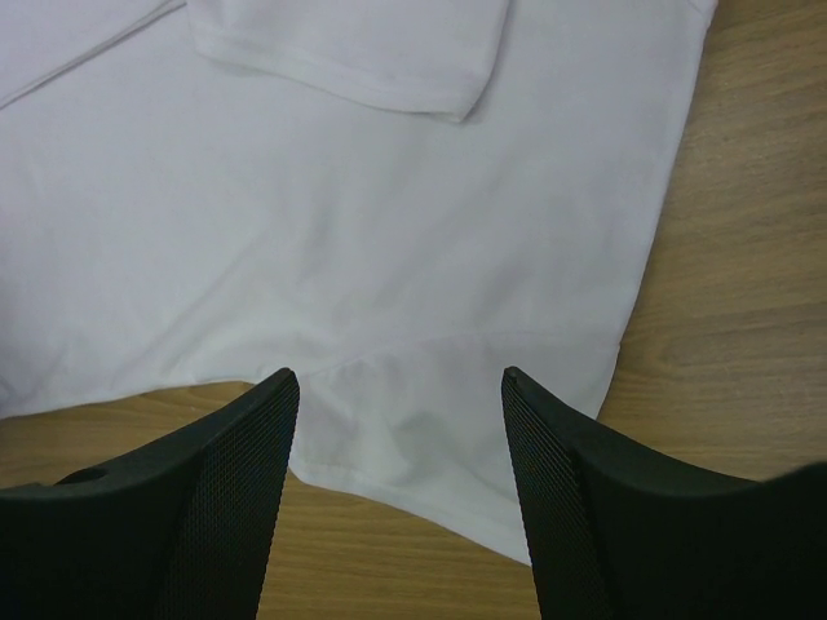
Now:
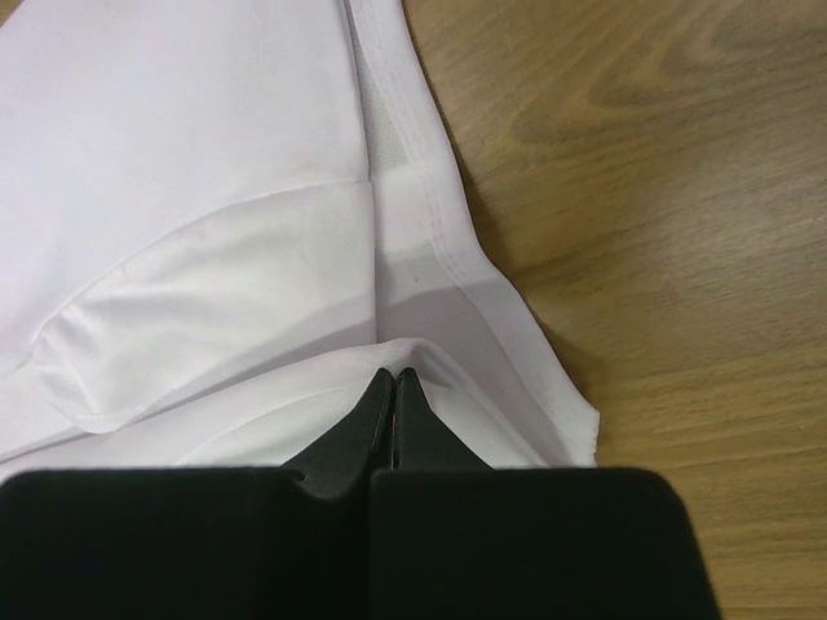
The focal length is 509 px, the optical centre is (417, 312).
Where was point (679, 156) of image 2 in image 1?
out of view
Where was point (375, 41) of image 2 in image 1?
out of view
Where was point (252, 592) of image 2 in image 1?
on the gripper
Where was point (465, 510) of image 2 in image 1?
on the gripper
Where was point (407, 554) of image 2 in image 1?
on the gripper
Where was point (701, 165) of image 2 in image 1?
out of view
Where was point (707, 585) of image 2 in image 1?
on the gripper
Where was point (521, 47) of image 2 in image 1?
out of view
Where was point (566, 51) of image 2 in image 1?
out of view
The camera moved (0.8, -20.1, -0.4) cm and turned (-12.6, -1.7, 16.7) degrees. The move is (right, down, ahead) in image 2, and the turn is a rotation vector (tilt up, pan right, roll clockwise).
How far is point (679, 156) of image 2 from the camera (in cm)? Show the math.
In image 1: out of view, so can't triangulate
Depth by eye ≈ 13.2 cm
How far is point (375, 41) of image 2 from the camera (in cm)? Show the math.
In image 1: out of view, so can't triangulate
Depth by eye ≈ 14.3 cm
